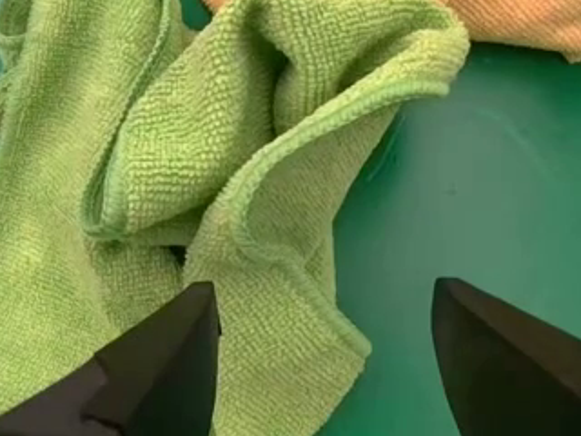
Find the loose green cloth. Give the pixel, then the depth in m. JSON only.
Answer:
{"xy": [178, 180], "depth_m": 0.155}

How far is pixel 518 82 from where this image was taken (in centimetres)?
23.2

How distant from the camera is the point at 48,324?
0.20 m

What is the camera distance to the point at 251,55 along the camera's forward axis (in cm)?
16.1

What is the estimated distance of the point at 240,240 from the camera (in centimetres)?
15.5

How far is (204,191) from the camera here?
0.16 metres

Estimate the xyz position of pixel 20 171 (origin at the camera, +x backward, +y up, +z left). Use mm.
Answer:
(-211, 17, 98)

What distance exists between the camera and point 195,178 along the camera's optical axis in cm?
15.6

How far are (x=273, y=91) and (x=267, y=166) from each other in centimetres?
3.4

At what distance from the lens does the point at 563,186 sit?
0.729 feet

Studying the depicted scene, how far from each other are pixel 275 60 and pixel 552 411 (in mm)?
124

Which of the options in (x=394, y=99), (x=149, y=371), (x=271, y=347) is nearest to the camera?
(x=149, y=371)

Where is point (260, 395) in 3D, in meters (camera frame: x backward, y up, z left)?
(-0.180, -0.054, 0.009)

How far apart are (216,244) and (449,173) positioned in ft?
0.35

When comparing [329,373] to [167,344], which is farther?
[329,373]

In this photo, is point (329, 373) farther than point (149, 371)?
Yes

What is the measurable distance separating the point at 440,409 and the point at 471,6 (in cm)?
14.0

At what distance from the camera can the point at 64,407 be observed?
0.06 metres
